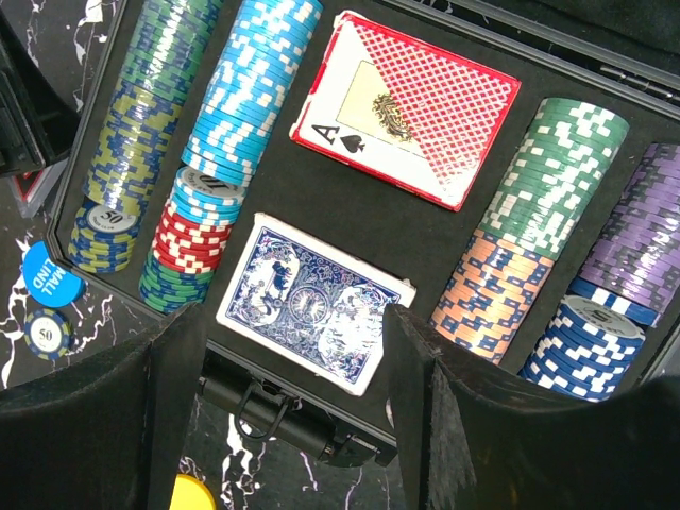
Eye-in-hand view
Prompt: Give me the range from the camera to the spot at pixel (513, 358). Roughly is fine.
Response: Somewhere near 9 in.

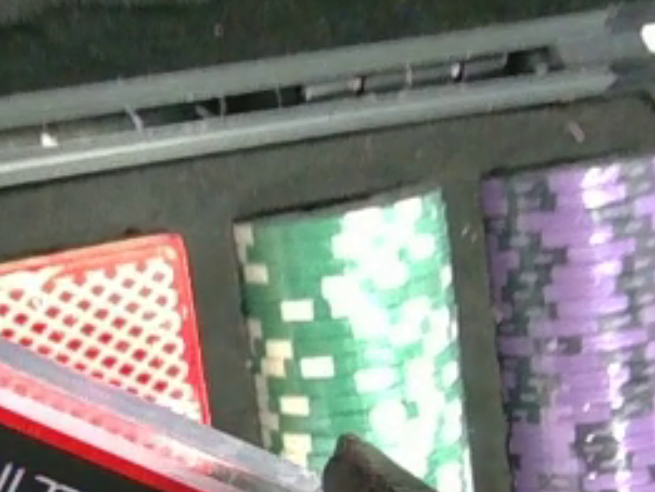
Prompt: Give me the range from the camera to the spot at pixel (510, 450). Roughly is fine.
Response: Somewhere near 9 in.

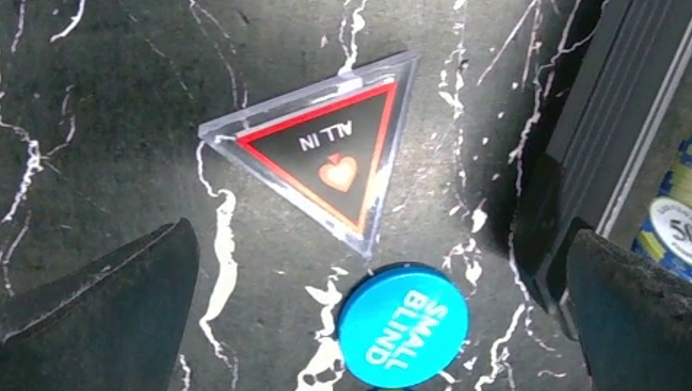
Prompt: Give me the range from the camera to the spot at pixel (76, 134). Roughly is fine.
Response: Somewhere near 8 in.

